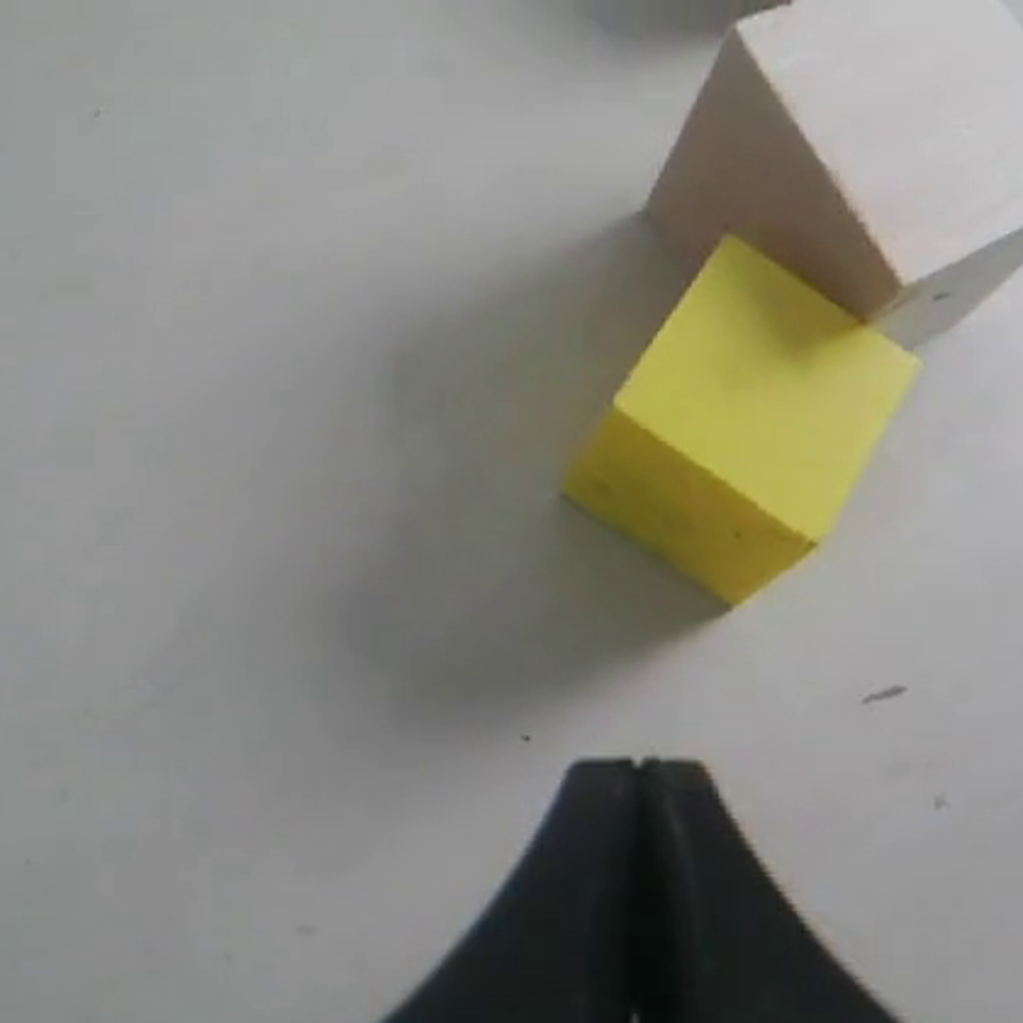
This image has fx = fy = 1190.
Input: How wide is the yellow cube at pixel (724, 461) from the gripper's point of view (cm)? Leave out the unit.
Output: 5.9
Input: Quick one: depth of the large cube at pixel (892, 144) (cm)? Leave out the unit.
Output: 29.7
